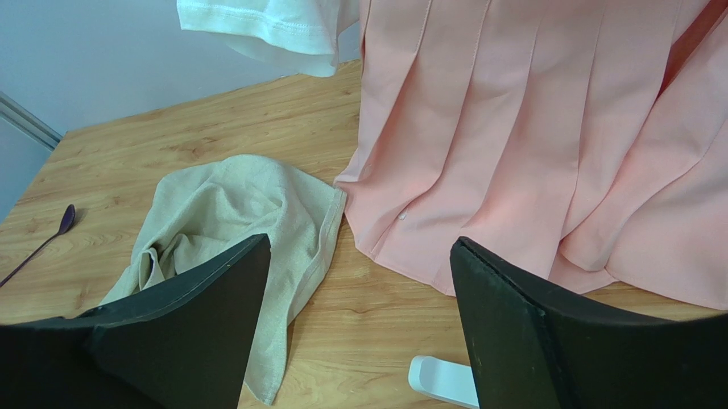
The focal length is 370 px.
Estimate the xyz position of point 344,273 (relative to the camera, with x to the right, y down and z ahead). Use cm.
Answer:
(-1.6, 8.0, 41.7)

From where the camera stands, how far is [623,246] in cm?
31.2

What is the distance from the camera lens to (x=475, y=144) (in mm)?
342

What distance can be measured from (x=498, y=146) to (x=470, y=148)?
0.092ft

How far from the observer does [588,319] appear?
0.065 metres

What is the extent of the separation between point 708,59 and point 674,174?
3.31 inches

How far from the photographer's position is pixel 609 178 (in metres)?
0.316

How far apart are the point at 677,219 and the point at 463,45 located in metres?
0.233

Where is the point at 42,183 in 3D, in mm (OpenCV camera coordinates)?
(-654, -40, 749)

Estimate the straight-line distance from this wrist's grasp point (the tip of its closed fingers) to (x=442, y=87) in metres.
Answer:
0.199

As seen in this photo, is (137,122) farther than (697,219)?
Yes

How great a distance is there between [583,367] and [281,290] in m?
0.394

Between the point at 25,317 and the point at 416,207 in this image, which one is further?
the point at 25,317

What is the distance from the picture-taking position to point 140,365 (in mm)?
65

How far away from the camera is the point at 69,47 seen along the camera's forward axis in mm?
668

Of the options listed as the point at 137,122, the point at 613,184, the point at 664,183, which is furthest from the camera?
the point at 137,122

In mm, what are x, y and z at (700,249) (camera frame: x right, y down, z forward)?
(279, 38, 297)

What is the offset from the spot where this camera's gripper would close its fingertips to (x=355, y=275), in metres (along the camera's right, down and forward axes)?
(-0.003, 0.063, 0.262)

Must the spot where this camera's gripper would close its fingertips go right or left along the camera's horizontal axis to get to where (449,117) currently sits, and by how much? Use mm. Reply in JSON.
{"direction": "right", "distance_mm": 79}

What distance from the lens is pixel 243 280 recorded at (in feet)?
0.393

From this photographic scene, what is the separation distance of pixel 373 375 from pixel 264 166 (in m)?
0.306

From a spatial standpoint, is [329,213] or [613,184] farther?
[329,213]

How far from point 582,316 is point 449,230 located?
333 millimetres

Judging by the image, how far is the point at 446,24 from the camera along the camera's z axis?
0.263 metres

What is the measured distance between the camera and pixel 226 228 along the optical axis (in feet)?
1.670

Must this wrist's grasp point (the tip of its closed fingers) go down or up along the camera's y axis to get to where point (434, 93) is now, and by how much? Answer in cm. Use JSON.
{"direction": "up", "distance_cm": 10.9}

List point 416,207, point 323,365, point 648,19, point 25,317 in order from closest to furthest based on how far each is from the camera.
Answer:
point 648,19 → point 323,365 → point 416,207 → point 25,317
